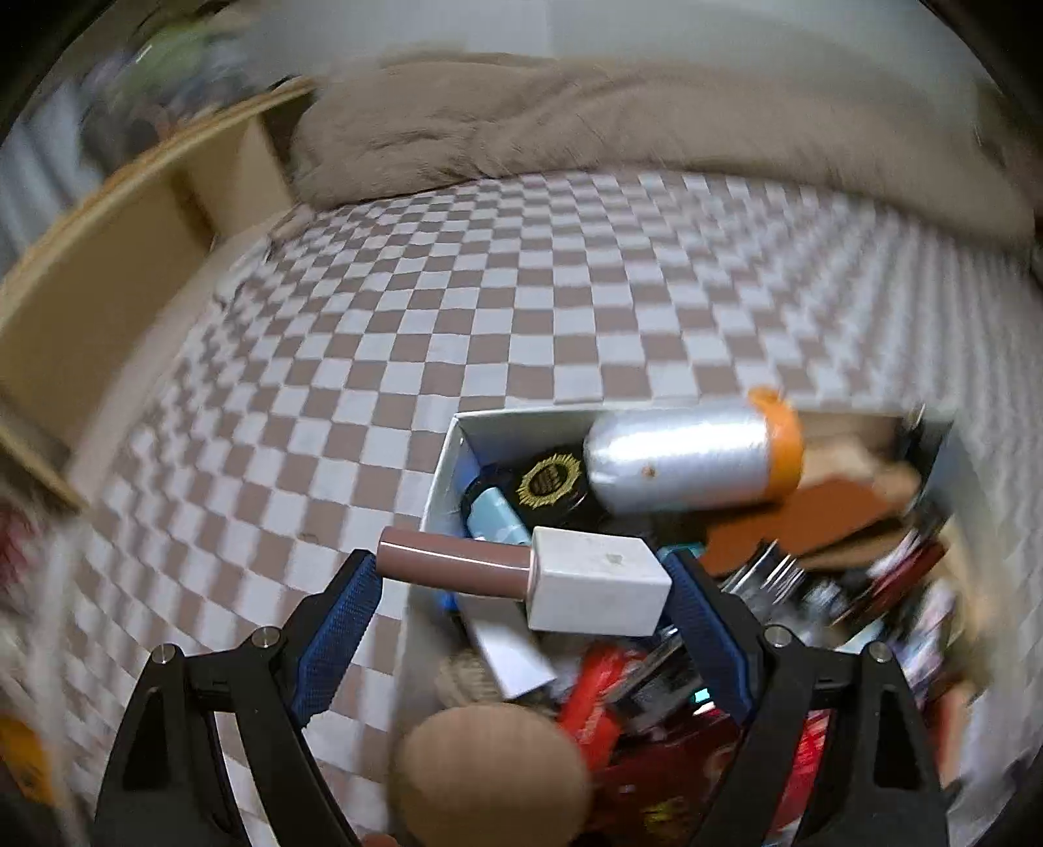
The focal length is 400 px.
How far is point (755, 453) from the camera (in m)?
0.128
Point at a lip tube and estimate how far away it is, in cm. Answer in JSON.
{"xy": [522, 574], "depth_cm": 10.7}
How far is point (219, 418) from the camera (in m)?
0.341
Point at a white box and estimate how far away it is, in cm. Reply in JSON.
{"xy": [450, 470], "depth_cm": 16.4}
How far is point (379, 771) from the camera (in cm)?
16.8
